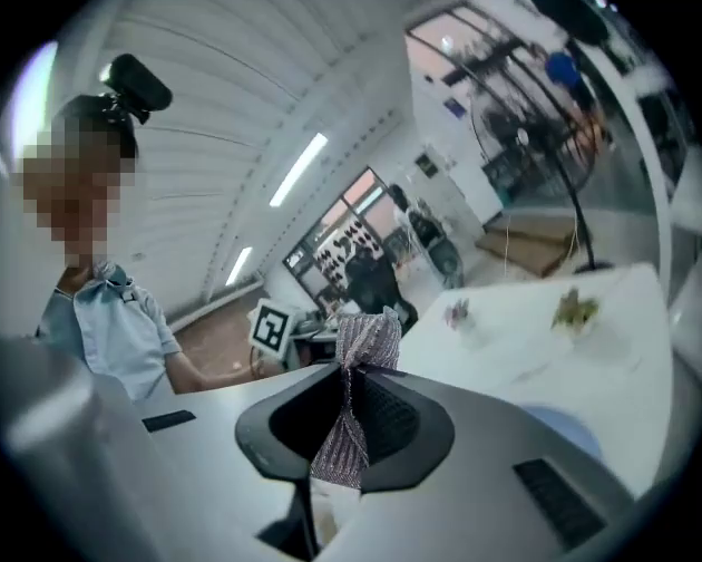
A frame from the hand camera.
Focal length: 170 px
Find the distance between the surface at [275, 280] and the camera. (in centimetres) 428.4 centimetres
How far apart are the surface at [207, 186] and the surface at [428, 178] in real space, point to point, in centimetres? 312.9 centimetres
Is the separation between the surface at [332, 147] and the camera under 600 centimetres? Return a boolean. true
